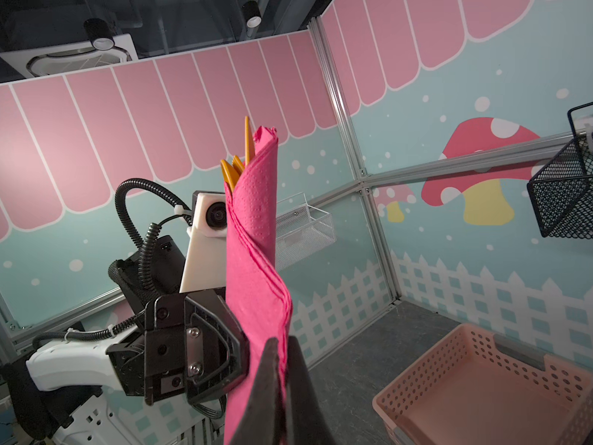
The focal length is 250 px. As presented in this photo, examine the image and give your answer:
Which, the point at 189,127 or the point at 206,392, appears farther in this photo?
the point at 189,127

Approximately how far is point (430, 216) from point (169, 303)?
0.737 m

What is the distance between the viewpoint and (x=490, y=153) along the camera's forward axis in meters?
0.529

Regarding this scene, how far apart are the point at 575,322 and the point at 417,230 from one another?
0.358 m

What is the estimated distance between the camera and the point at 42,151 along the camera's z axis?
1.792 ft

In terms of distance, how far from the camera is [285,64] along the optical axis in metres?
0.795

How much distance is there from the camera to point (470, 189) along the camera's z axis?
2.014 feet

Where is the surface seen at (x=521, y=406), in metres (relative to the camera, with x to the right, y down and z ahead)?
(0.412, 0.316, 0.494)

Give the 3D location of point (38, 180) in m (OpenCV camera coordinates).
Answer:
(-0.604, -0.091, 0.544)

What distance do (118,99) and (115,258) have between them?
38.3 cm

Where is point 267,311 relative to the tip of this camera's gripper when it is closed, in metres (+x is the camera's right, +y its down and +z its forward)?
(-0.006, -0.012, 0.008)

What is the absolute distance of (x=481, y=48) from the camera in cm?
49.4

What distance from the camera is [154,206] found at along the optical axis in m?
0.646

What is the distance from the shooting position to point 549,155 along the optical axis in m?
0.451

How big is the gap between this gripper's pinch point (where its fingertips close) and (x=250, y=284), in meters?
0.033

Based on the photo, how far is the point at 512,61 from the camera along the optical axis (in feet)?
1.525

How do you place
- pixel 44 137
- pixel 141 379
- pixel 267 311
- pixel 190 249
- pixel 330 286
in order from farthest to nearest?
pixel 330 286
pixel 44 137
pixel 141 379
pixel 190 249
pixel 267 311

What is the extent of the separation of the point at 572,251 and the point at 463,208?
0.196 meters

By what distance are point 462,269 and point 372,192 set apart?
34.7 cm

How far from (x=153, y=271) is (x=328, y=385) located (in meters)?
0.616

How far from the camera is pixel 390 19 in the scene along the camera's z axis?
0.622 metres

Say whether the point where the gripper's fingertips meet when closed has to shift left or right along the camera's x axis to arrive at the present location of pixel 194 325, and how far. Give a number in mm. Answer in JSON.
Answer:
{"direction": "left", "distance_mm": 62}

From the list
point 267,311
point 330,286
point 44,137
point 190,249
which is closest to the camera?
point 267,311

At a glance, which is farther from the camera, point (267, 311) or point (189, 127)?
point (189, 127)

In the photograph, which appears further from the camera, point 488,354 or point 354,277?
point 354,277

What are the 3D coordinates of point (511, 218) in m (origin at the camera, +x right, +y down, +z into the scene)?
(0.463, -0.008, 0.566)

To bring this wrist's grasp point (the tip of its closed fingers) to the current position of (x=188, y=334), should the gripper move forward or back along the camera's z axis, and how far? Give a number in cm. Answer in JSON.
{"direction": "forward", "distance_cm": 7.0}
